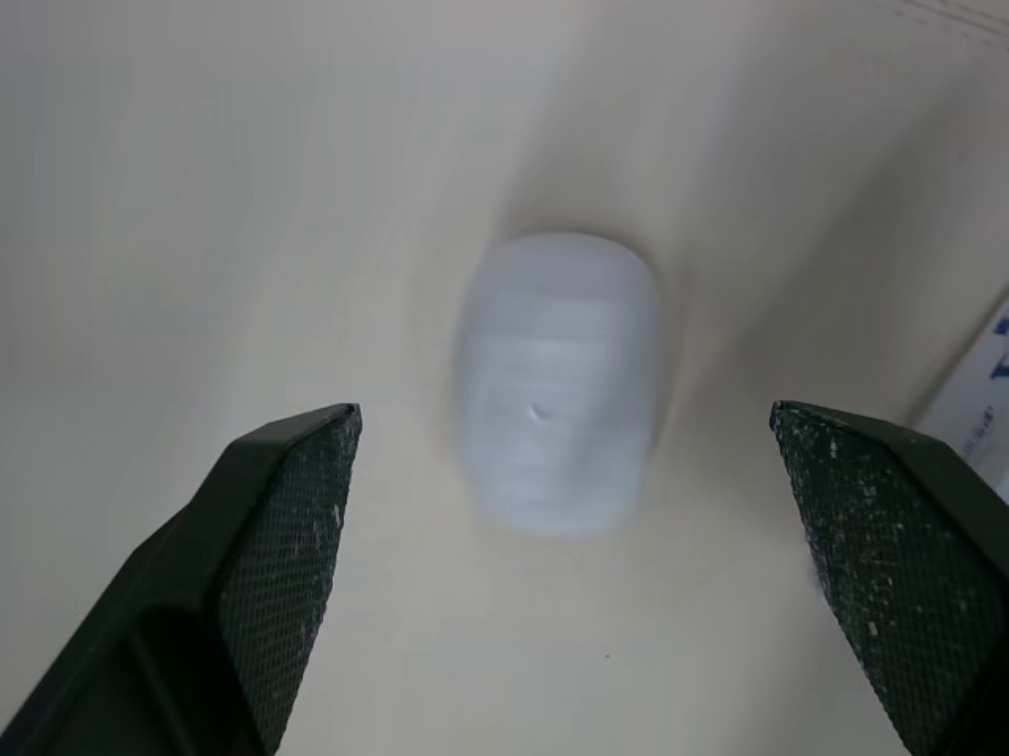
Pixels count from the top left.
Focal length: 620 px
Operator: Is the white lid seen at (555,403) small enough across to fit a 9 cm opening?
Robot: yes
